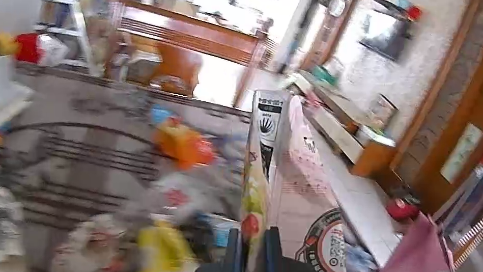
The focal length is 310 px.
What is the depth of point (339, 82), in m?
3.81
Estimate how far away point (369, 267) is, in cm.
45.9
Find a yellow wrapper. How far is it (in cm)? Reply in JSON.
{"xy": [161, 251], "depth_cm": 25.6}
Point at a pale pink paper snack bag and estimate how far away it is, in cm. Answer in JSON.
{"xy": [298, 195], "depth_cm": 13.6}
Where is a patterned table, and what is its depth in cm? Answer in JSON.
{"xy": [64, 144], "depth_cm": 42.9}
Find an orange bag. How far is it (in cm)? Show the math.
Pixel: (181, 144)
Opposite edges: (160, 123), (206, 165)
Size in pixels = √((206 - 160)² + (165 - 123)²) = 62 px
Physical size ≈ 10.0 cm
Distance from the camera = focal length × physical size / size in pixels = 310 × 10.0 / 62 = 50.0 cm
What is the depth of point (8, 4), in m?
0.64
